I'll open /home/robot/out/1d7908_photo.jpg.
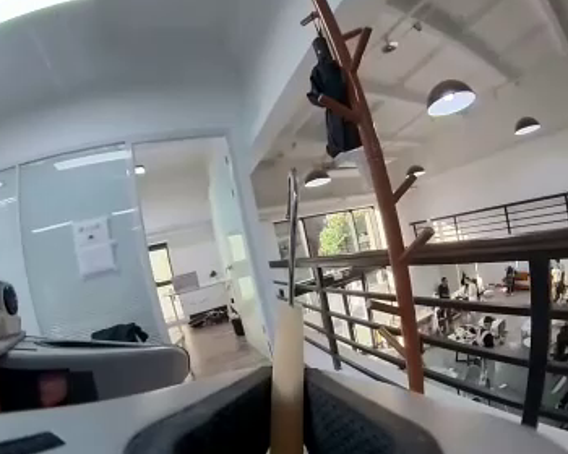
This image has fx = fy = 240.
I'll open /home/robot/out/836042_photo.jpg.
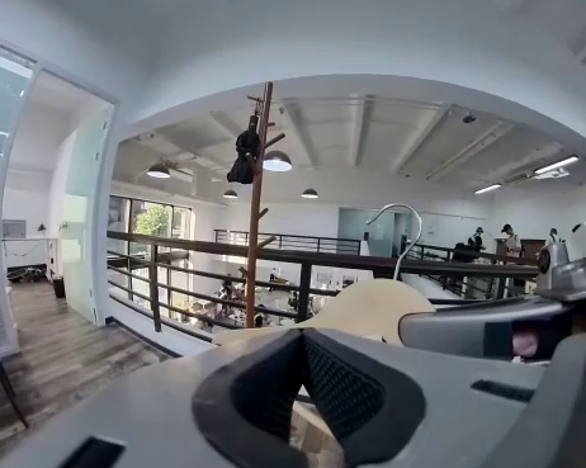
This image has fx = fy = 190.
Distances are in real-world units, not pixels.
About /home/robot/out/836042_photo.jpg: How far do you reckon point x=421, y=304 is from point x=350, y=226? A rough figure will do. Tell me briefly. 6.5 m or so.
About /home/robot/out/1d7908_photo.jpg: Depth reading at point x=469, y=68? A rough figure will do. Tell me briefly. It's roughly 3.2 m from the lens.
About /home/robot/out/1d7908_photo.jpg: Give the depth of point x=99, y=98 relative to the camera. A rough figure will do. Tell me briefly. Roughly 2.0 m from the viewpoint.
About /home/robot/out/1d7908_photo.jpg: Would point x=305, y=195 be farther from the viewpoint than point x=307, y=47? yep
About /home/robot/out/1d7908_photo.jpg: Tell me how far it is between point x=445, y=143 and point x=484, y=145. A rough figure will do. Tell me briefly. roughly 1.0 m
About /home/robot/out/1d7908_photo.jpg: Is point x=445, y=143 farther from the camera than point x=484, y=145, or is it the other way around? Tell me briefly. point x=445, y=143
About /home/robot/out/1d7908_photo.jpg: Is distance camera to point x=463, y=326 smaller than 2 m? nope
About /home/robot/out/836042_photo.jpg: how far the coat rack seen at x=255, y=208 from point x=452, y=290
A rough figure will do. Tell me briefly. roughly 4.7 m
